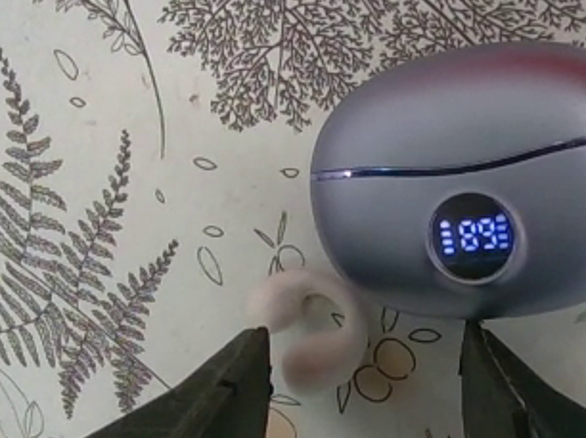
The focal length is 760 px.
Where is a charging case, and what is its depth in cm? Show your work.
Pixel: (493, 182)
Endpoints: (474, 46), (508, 314)
Apparent size = √((508 − 474)² + (314 − 46)²) = 270 px
Real size ≈ 4.5 cm
Distance from the camera = focal length × real size / apparent size = 760 × 4.5 / 270 = 12.7 cm
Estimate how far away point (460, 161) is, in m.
0.122
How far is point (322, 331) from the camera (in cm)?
16.9
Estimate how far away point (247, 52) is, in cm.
16.3
